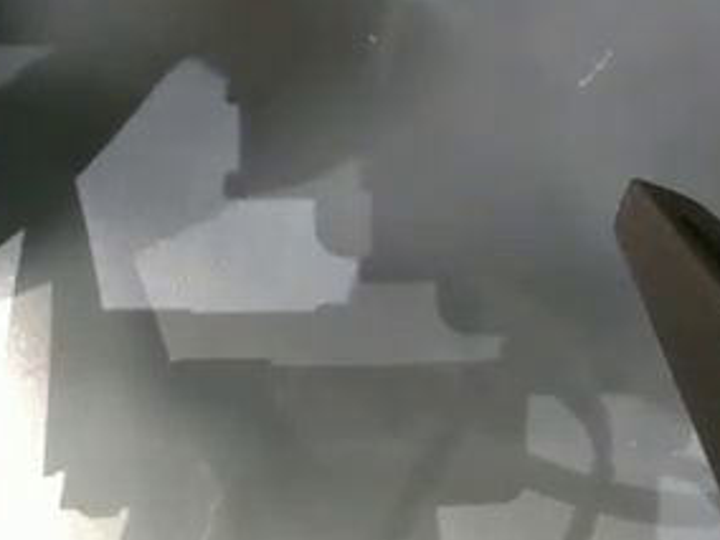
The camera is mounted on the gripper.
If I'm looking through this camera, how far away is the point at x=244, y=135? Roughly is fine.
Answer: ~17 centimeters
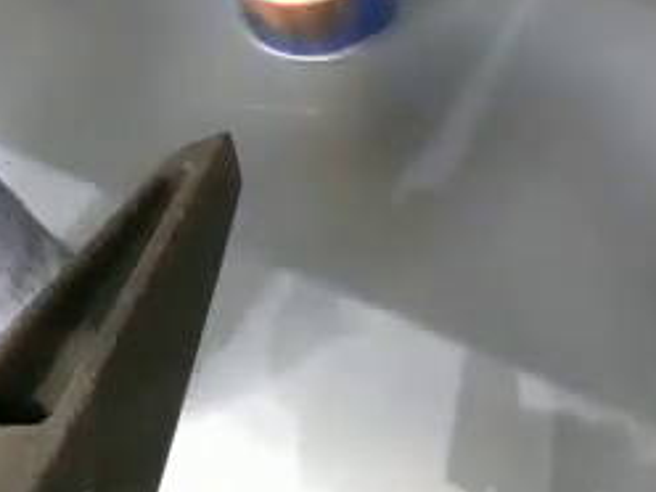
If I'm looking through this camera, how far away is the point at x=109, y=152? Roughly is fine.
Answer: ~36 centimeters
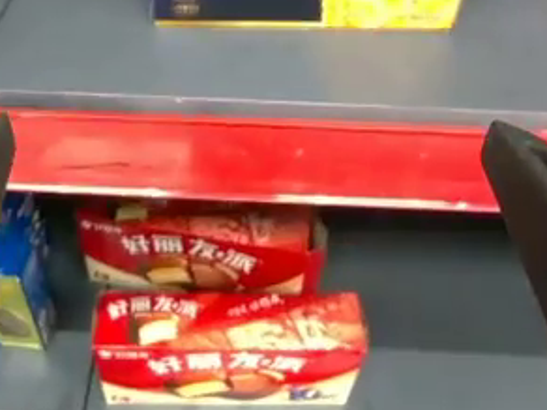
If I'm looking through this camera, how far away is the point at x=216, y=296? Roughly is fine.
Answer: ~54 centimeters
